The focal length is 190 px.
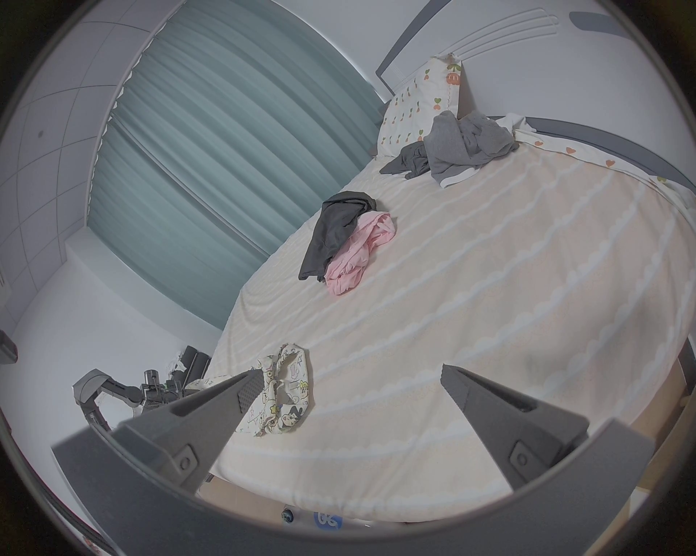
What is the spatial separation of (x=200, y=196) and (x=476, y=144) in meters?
2.001

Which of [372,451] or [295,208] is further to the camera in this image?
[295,208]

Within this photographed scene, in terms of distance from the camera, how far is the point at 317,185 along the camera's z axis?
1463 mm

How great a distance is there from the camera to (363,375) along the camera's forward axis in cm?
28.3

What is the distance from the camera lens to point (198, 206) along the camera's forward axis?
4.623 ft

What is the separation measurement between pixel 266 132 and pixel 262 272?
1.109 m

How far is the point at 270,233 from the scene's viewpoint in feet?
5.480

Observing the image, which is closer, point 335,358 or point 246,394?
point 246,394

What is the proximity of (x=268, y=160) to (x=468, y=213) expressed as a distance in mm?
1548

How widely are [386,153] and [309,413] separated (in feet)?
3.706

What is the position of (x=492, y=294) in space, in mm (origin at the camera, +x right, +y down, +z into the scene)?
(195, 22, 214)

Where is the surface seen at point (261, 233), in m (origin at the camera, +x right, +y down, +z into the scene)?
(-0.818, -0.427, 1.661)

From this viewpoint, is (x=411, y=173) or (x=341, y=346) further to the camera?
(x=411, y=173)

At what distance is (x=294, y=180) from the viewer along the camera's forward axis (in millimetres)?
1419

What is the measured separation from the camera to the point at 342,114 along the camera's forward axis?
118.2cm

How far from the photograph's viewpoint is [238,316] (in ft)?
3.722

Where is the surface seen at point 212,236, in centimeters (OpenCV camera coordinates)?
(-134.7, -42.3, 160.0)

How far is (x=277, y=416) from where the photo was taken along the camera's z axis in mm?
309

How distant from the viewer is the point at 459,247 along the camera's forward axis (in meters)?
0.297

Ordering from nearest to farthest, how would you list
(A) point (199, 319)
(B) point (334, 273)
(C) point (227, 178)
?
(B) point (334, 273) < (C) point (227, 178) < (A) point (199, 319)

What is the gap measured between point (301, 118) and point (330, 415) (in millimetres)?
1703

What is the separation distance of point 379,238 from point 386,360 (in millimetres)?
306

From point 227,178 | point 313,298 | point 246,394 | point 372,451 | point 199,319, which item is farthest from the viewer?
point 199,319
